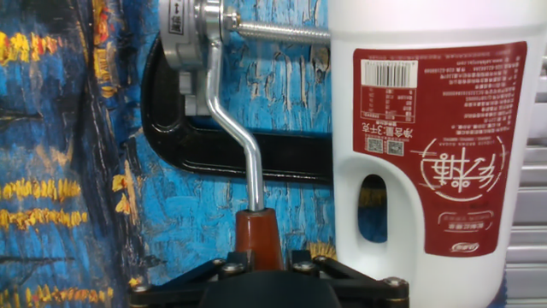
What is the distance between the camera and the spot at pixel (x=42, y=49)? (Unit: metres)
0.332 metres
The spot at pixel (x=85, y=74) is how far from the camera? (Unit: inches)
13.2 inches
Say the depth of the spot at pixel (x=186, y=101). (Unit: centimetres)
30.8 centimetres
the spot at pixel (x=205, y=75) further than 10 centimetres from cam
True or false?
true
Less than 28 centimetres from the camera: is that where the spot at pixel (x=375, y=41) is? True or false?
true
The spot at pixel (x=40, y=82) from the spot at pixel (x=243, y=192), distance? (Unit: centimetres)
20.2 centimetres
